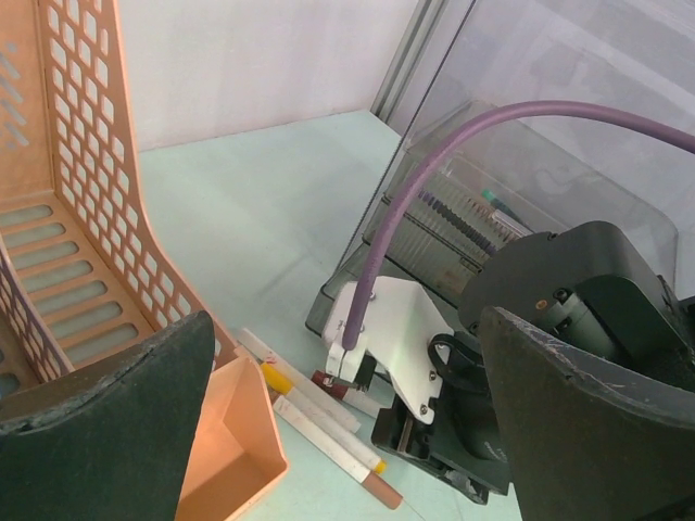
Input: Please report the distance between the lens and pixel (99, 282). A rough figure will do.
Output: roughly 371 millimetres
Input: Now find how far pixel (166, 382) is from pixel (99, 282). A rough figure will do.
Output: roughly 302 millimetres
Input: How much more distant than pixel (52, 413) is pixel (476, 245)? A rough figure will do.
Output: roughly 324 millimetres
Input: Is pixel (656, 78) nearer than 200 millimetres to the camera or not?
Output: no
